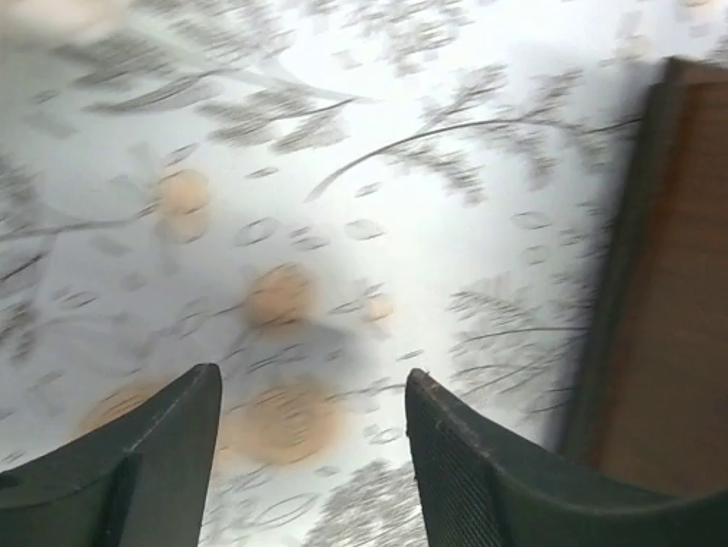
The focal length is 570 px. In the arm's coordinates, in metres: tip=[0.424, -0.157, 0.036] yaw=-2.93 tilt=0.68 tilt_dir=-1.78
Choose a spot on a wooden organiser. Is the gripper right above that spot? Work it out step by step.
Wooden organiser: at (678, 407)
Where the gripper would land: (290, 360)
Offset right in the picture ≈ 0.104 m
Offset up in the picture ≈ -0.012 m
Picture right, in the arm's axes = (cos(yaw), sin(yaw)) = (cos(-2.93), sin(-2.93)) = (-0.978, -0.210)
Picture up, in the arm's axes = (-sin(yaw), cos(yaw)) = (0.210, -0.978)
Move = offset right × picture right + offset up × picture up = 0.104 × (-0.978, -0.210) + (-0.012) × (0.210, -0.978) = (-0.104, -0.010) m
Target = tip + move = (0.424, -0.157) + (-0.104, -0.010) = (0.320, -0.167) m
Length of the move = √((-0.104)² + (-0.010)²) = 0.104 m
Lined up (within 0.02 m)? 0.104 ≥ 0.02, so no
